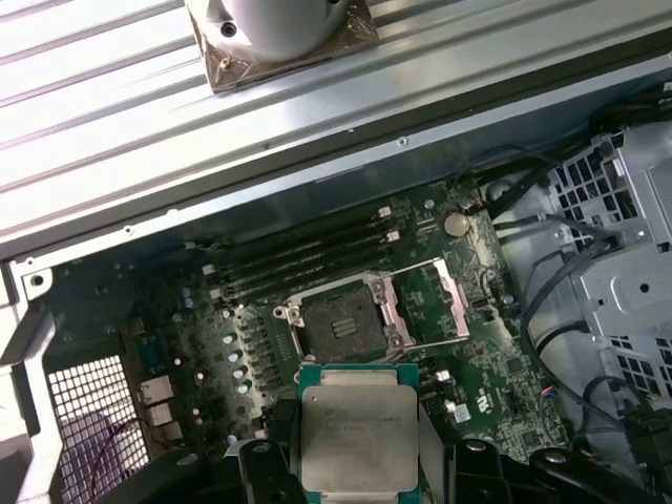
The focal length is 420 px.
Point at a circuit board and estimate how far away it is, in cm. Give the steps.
Pixel: (414, 273)
Edge pixels: (169, 401), (516, 312)
Size in pixels = sqrt((516 - 169)**2 + (401 - 312)**2) = 358 px
Physical size ~ 28.3 cm
Distance from the camera = focal length * physical size / size in pixels = 420 * 28.3 / 358 = 33.2 cm
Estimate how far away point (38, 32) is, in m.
0.387
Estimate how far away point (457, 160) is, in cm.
29.9
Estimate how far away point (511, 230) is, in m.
0.358
